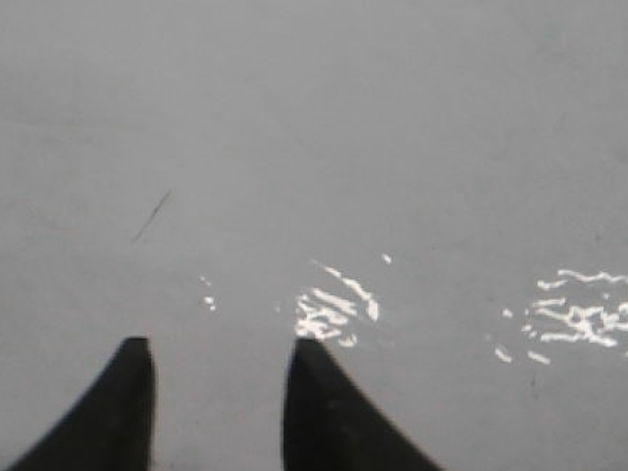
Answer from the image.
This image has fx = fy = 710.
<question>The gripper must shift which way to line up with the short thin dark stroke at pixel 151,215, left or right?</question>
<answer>Left</answer>
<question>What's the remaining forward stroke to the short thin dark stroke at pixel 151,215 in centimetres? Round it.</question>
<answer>8 cm</answer>
